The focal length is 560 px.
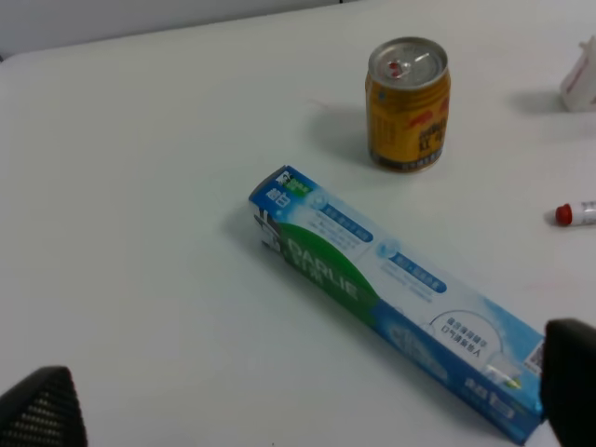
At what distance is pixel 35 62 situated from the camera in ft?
2.167

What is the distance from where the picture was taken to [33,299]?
0.447m

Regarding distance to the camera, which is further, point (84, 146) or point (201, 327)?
point (84, 146)

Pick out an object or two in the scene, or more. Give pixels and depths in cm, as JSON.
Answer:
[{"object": "carton", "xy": [391, 293], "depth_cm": 35.0}]

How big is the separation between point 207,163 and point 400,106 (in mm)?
192

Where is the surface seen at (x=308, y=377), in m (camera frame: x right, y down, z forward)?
(0.008, 0.107, 0.381)

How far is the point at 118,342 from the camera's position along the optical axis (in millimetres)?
414

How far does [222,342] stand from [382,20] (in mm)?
416

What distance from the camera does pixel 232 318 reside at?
41.6 centimetres

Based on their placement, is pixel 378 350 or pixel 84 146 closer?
pixel 378 350

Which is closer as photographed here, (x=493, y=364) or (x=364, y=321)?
(x=493, y=364)

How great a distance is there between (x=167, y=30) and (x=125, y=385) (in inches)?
17.45

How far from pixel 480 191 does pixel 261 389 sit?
23.8 cm

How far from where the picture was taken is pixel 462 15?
2.059 ft

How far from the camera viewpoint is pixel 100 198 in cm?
50.9

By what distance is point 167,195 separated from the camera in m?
0.504

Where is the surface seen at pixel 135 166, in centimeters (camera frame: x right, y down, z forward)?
(-15.1, -4.9, 53.1)

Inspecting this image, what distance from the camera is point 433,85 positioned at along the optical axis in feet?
1.341
